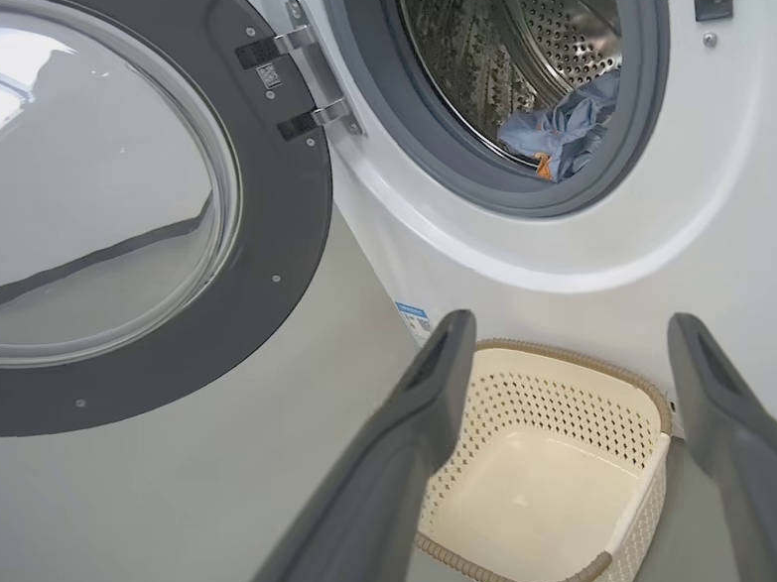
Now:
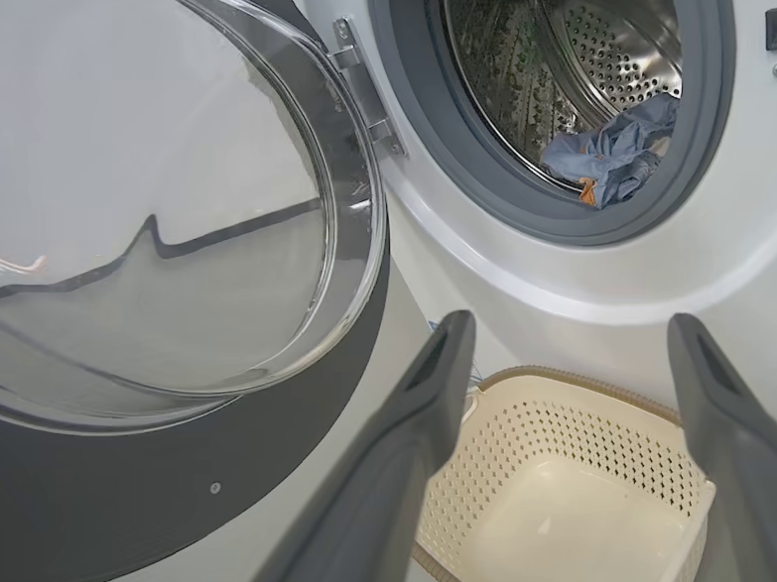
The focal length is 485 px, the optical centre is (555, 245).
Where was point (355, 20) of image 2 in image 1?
[308, 0]
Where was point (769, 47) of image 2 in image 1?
[698, 18]
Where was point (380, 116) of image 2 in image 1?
[337, 95]
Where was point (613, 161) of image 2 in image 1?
[567, 135]
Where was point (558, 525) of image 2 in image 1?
[526, 490]
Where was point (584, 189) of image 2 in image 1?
[540, 164]
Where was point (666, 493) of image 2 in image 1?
[620, 449]
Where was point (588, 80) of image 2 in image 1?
[546, 61]
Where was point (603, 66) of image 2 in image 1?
[560, 47]
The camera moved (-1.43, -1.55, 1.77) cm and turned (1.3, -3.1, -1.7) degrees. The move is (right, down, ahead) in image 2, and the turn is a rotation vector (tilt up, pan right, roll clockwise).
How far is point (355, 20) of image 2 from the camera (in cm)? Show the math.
In image 1: (308, 0)
Lens distortion: small
With the camera's turn undone = (308, 0) rotated by (-1.3, 3.1, 1.7) degrees = (350, 13)
Parallax in y = 13 - 20 = -7 px, too small to triangulate
Depth ≈ 44.0 cm
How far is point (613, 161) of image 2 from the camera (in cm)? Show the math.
In image 1: (567, 135)
Lens distortion: small
With the camera's turn undone = (567, 135) rotated by (-1.3, 3.1, 1.7) degrees = (596, 147)
Parallax in x = 596 - 613 = -17 px
Pixels from centre = 596 - 555 = 41 px
Depth = (focal length · move right - pixels from centre · move ahead) / parallax = (485 · (-1.43) - 41 · 1.77) / (-17) = (-693.55 - 72.57) / (-17) = -766.12 / (-17) = 45.1 cm
